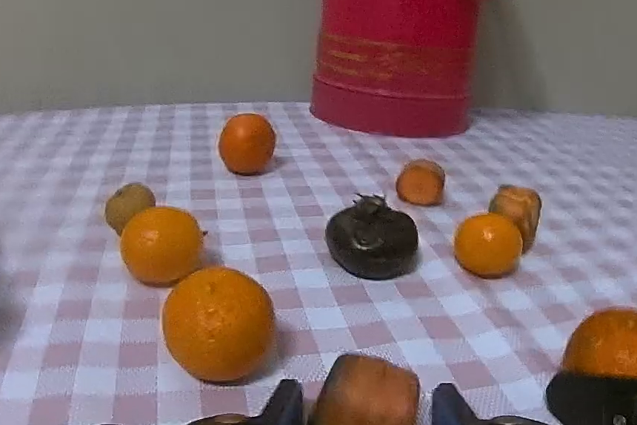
Any idea how wide the orange at <218, 317> is?
(A) 3.6cm (B) 2.0cm
A
